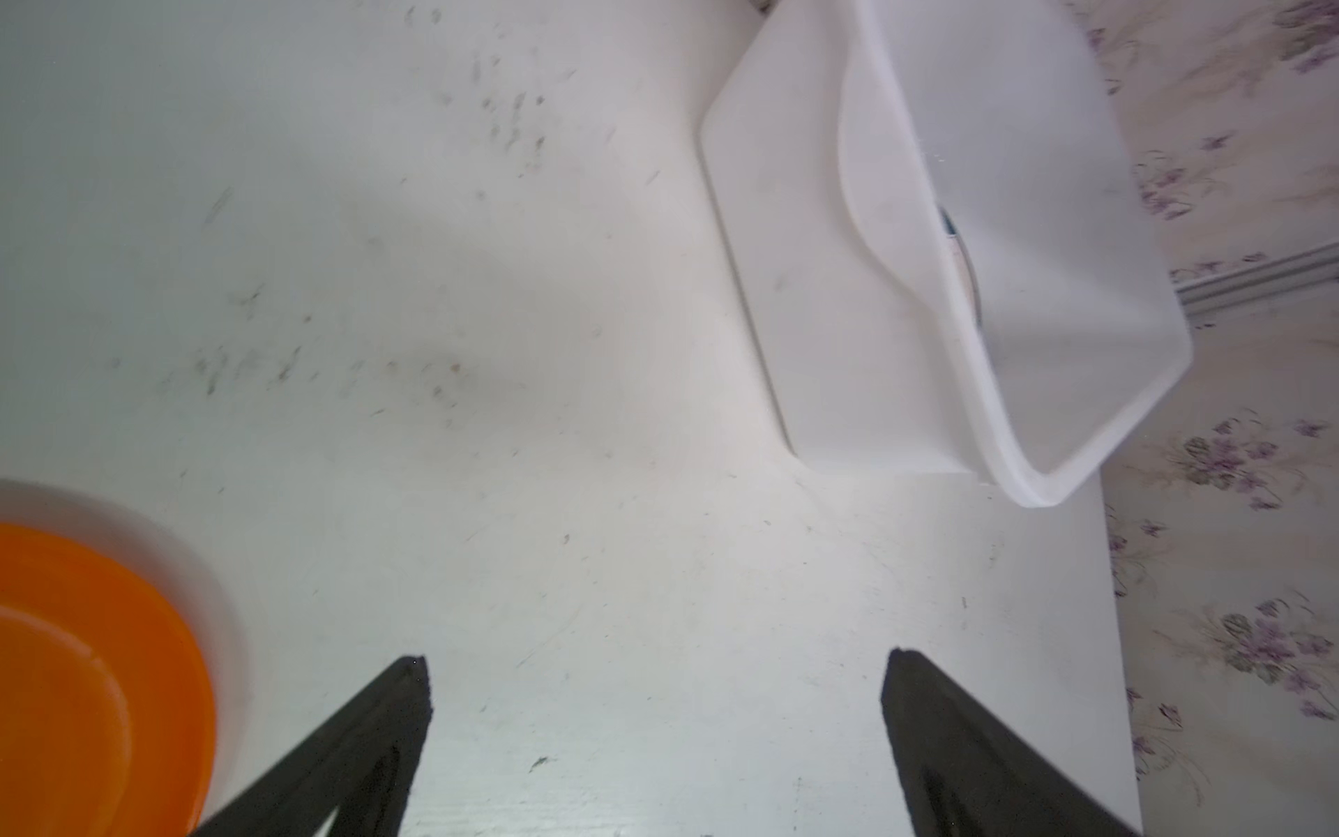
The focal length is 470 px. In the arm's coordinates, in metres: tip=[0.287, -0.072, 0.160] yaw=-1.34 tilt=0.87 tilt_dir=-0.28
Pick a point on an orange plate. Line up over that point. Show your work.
Orange plate: at (104, 681)
Going straight down, the gripper lands at: (495, 608)
Error right in the image ≈ -0.122 m
Error up in the image ≈ -0.012 m
Image right, in the arm's axes = (cos(yaw), sin(yaw)) = (cos(-1.34), sin(-1.34)) = (0.229, -0.973)
Image up, in the arm's axes = (-sin(yaw), cos(yaw)) = (0.973, 0.229)
Move = error right × image right + error up × image up = -0.122 × (0.229, -0.973) + (-0.012) × (0.973, 0.229) = (-0.040, 0.116) m
New position = tip + move = (0.287, -0.072) + (-0.040, 0.116) = (0.247, 0.044) m
Distance to move = √((-0.040)² + 0.116²) = 0.123 m
Lined up to begin with (within 0.02 m)? 0.123 ≥ 0.02, so no
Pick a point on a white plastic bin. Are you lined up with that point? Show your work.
White plastic bin: at (886, 114)
Going straight down, the gripper lands at: (495, 608)
Error right in the image ≈ 0.123 m
Error up in the image ≈ 0.199 m
Image right, in the arm's axes = (cos(yaw), sin(yaw)) = (cos(-1.34), sin(-1.34)) = (0.229, -0.973)
Image up, in the arm's axes = (-sin(yaw), cos(yaw)) = (0.973, 0.229)
Move = error right × image right + error up × image up = 0.123 × (0.229, -0.973) + 0.199 × (0.973, 0.229) = (0.222, -0.074) m
New position = tip + move = (0.287, -0.072) + (0.222, -0.074) = (0.509, -0.146) m
Distance to move = √(0.222² + (-0.074)²) = 0.234 m
Lined up (within 0.02 m)? 0.234 ≥ 0.02, so no
